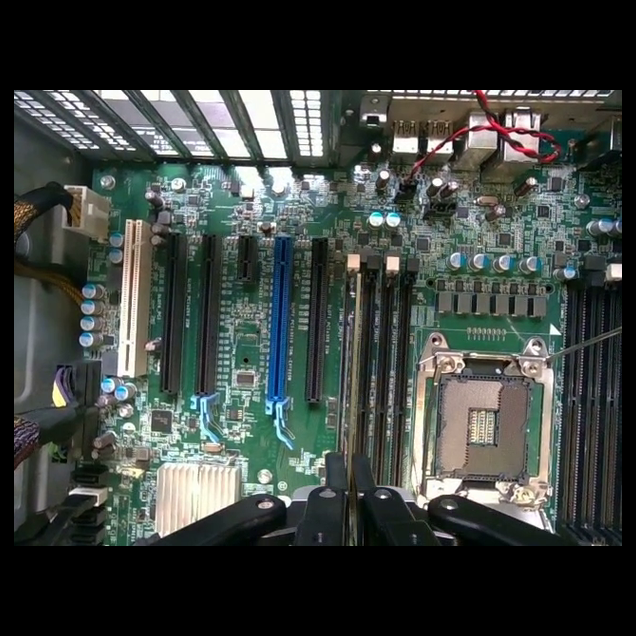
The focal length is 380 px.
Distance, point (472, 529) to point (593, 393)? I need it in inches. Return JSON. {"answer_in": 6.8}
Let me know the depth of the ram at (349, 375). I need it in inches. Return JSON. {"answer_in": 8.3}
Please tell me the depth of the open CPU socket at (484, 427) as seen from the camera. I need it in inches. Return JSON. {"answer_in": 8.3}
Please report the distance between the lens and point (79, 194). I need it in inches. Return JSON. {"answer_in": 7.6}
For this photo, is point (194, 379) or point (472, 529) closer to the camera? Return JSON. {"answer": "point (472, 529)"}
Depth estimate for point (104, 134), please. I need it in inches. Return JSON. {"answer_in": 7.4}
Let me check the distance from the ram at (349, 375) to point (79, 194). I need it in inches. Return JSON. {"answer_in": 6.9}
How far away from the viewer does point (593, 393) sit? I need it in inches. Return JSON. {"answer_in": 8.1}
